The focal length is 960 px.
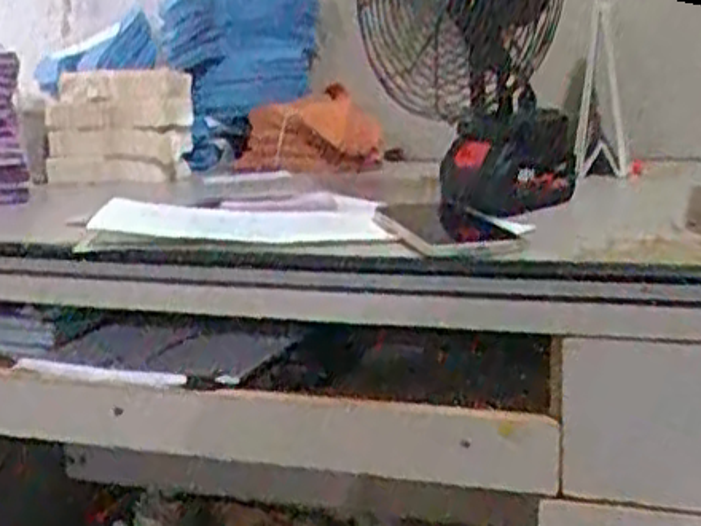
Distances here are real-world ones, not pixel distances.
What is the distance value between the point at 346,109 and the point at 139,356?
36.3cm

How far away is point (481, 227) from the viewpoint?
30.53 inches

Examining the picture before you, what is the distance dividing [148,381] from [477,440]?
11.17 inches

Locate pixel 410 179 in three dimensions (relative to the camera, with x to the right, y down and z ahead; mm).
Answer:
(59, -82, 951)

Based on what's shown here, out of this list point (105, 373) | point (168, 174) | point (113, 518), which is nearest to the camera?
point (105, 373)

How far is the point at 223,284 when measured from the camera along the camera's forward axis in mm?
782

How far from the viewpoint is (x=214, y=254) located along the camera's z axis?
30.76 inches

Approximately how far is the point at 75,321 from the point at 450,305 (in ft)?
1.17

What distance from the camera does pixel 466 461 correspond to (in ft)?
2.31

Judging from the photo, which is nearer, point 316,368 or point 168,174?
point 316,368

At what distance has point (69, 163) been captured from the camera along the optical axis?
1.09m

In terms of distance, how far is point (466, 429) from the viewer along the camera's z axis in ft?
2.27

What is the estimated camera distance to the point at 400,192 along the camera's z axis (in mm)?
972

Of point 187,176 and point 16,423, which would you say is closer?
point 16,423

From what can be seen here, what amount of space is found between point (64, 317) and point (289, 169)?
36.3 cm

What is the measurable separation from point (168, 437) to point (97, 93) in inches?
16.90

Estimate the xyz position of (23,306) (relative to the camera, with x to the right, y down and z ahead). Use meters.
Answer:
(-0.297, 0.040, 0.868)

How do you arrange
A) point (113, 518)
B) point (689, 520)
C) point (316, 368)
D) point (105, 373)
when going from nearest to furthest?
point (689, 520), point (316, 368), point (105, 373), point (113, 518)

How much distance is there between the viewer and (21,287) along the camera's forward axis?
0.87 m

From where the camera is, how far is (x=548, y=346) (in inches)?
24.98

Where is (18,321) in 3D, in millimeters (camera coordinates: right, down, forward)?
(-301, 53, 865)

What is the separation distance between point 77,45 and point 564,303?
0.84 metres

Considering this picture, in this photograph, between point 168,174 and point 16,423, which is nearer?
point 16,423
